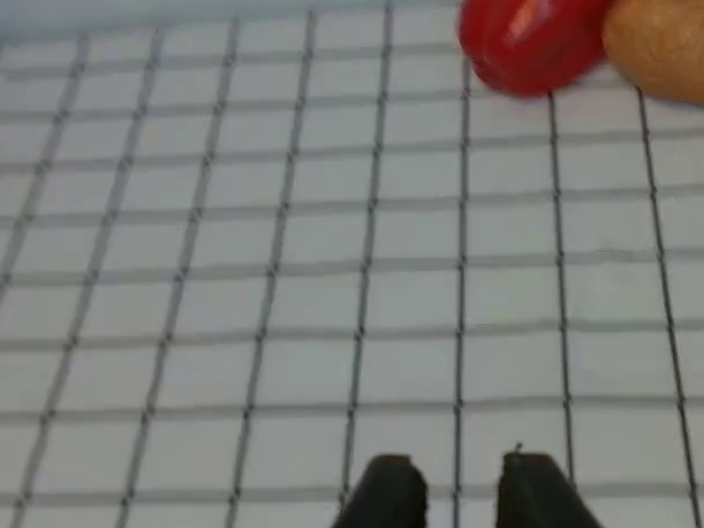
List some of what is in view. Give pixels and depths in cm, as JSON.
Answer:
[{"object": "red pepper", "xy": [538, 1], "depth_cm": 51.1}]

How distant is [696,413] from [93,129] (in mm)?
372

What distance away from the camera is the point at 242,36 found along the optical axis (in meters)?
0.637

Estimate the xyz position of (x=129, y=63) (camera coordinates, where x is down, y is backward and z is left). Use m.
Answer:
(-0.120, -0.642, 0.133)

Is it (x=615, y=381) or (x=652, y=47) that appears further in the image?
(x=652, y=47)

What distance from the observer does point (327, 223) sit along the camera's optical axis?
52.5 cm

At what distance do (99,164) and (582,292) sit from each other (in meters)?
0.281

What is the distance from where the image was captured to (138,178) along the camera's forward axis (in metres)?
0.576

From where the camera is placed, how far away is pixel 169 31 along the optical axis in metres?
0.655

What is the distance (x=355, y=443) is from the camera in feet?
1.445

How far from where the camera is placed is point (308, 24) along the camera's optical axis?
63.3cm

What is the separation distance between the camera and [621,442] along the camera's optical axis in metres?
0.414

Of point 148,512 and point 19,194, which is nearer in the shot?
point 148,512

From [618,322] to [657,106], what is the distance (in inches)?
5.47

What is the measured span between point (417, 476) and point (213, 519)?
0.342 metres

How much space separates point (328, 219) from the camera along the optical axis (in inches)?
20.72

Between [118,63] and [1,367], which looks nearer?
[1,367]

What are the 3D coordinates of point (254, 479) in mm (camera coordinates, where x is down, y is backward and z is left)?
(90, -441, 41)
